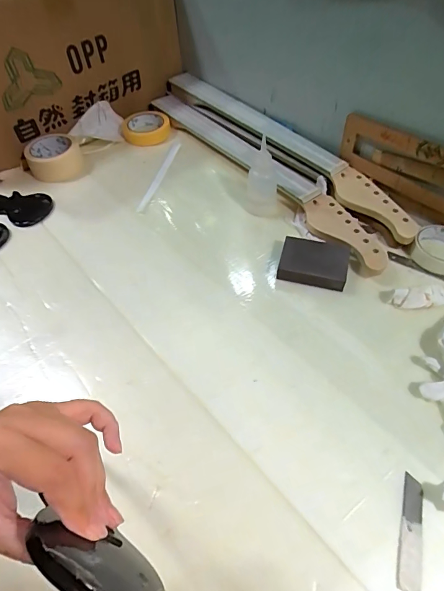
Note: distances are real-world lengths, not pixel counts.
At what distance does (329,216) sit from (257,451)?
38.5 centimetres

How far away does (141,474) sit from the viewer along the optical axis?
0.414m

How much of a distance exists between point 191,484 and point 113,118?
74.7 centimetres

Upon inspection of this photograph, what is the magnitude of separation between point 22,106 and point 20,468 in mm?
744

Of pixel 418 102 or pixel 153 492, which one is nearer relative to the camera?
pixel 153 492

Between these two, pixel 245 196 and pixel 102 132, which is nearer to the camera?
pixel 245 196

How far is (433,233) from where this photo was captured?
606 mm

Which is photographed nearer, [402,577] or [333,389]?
[402,577]

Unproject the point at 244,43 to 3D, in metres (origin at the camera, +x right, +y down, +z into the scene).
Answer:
(0.054, -0.604, 0.911)

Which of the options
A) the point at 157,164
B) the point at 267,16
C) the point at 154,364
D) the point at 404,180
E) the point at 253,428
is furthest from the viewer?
the point at 267,16

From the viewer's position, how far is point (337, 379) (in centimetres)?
47.2

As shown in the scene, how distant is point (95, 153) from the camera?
2.615 ft

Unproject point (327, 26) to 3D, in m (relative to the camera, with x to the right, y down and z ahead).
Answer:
(0.263, -0.668, 0.946)

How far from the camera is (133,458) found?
42.5 cm

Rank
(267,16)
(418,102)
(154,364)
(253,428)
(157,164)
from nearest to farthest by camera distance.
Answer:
1. (253,428)
2. (154,364)
3. (157,164)
4. (267,16)
5. (418,102)

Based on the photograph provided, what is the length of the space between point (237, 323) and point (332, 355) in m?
0.131

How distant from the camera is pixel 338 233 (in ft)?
1.929

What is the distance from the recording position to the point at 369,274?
569 mm

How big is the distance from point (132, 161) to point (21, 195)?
224 millimetres

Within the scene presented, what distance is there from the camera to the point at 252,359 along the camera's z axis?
0.493 metres

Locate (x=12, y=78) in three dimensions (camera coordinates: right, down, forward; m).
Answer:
(-0.373, -0.386, 0.676)

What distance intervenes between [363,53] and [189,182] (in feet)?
2.304

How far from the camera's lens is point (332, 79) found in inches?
42.95
